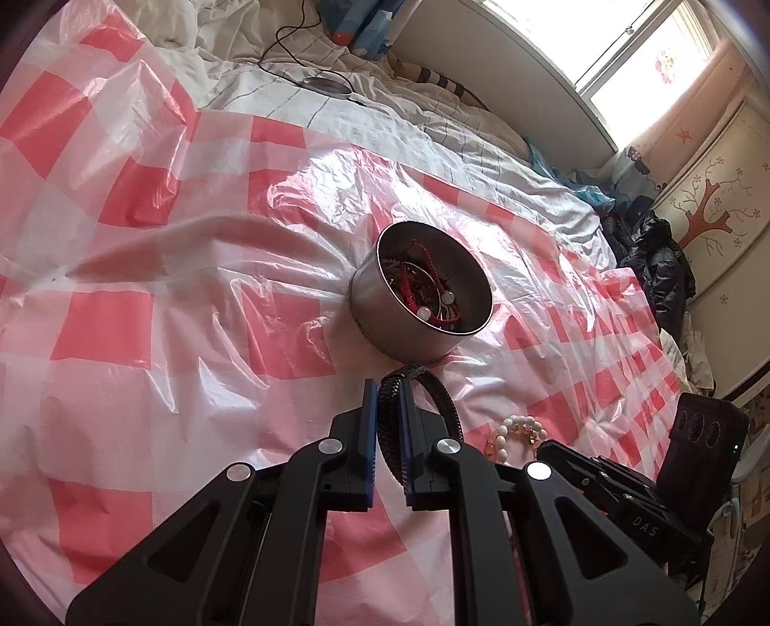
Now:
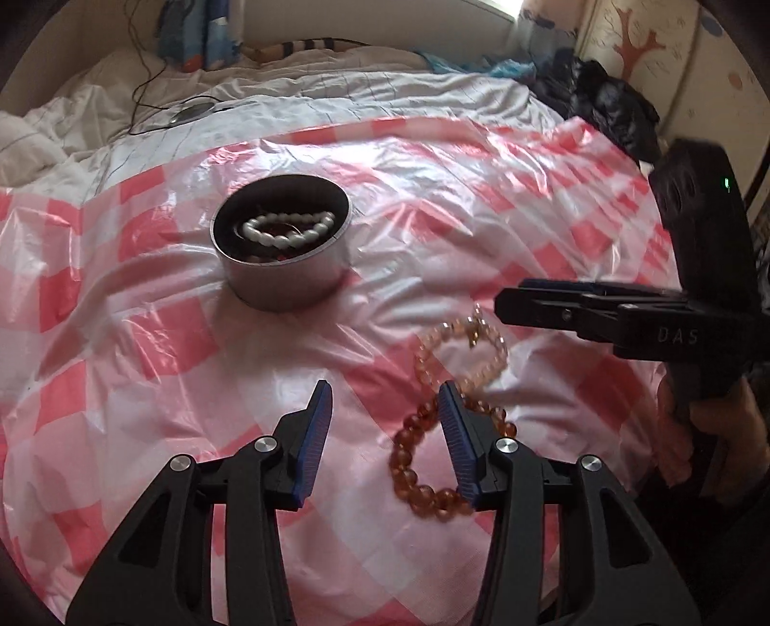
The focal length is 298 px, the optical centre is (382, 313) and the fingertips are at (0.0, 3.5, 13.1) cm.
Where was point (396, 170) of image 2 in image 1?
[497, 264]
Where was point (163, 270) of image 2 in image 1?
[289, 250]
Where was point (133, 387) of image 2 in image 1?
[234, 375]
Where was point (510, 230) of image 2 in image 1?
[566, 365]
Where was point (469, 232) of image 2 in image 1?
[541, 355]
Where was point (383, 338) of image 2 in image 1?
[469, 420]
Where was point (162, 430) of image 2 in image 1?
[261, 440]
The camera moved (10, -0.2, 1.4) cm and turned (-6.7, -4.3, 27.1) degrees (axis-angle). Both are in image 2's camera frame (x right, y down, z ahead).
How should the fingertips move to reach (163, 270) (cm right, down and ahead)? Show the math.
Match in image 1: (289, 250)
Lens distortion: too large to triangulate
Depth by eye ~ 17.9 cm
Right of the camera ~ -16.6 cm
Down from the camera ~ -3.2 cm
From the fingertips = (right, down, depth) - fingertips = (-16.6, -3.2, 17.9) - (0.0, 3.5, 13.1) = (-16.6, -6.7, 4.8) cm
Between the fingers? no
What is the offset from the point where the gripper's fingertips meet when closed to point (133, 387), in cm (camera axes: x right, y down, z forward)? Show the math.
Match in image 1: (234, 375)
Lens distortion: too large to triangulate
Depth by eye ~ 12.7 cm
Right of the camera ~ -14.9 cm
Down from the camera ~ 4.4 cm
From the fingertips = (right, down, depth) - fingertips = (-14.9, 4.4, 12.7) - (0.0, 3.5, 13.1) = (-14.9, 0.9, -0.4) cm
Between the fingers? no
